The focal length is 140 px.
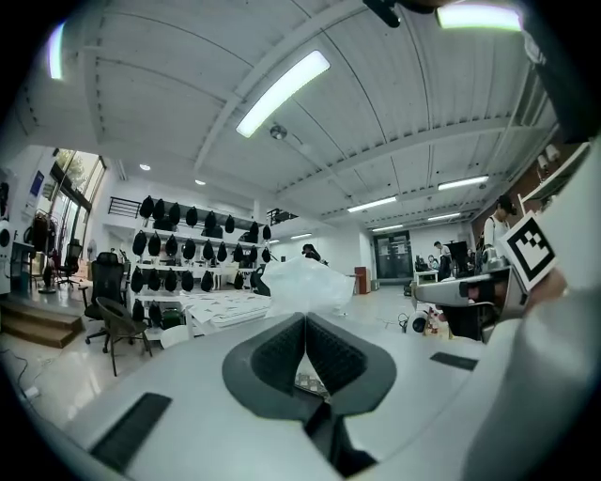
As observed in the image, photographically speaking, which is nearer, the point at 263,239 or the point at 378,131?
the point at 378,131

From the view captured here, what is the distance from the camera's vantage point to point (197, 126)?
139.0cm

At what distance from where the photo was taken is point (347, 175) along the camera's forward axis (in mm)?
2708

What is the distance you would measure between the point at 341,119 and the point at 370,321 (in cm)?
324.0

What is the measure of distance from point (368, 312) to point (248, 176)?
388.6 cm

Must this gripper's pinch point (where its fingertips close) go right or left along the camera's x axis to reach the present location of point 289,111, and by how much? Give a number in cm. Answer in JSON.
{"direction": "left", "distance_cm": 17.5}

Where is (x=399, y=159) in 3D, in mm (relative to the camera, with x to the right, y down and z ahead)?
(1757, -1524, 2080)

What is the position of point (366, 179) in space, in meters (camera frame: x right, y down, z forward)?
(1.404, -1.389, 2.840)

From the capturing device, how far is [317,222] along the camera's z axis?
4.676m

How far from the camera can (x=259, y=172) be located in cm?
262.9

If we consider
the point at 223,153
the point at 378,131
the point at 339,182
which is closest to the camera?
the point at 378,131

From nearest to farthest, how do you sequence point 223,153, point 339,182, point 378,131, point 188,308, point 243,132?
1. point 188,308
2. point 243,132
3. point 378,131
4. point 223,153
5. point 339,182

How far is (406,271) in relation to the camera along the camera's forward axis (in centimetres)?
477.4

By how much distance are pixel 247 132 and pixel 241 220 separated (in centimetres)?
133.7

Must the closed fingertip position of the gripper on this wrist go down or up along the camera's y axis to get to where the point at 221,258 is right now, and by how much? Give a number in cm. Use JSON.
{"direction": "down", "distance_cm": 17.0}

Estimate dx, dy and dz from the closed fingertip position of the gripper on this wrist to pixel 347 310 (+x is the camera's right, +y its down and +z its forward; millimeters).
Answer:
(1037, 1530, 2944)

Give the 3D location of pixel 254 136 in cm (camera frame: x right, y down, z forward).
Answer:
(-71.3, -157.5, 176.4)

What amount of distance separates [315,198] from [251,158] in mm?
1999

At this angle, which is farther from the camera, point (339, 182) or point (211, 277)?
point (339, 182)

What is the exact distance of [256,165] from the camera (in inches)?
95.60

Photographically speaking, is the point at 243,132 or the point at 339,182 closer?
the point at 243,132

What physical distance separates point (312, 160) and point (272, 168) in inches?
32.34

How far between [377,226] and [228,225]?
4957 millimetres

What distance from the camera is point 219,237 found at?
1.999m

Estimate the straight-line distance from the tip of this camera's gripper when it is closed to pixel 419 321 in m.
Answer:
1.965

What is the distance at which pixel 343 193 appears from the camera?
11.137 ft

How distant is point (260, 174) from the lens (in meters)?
2.693
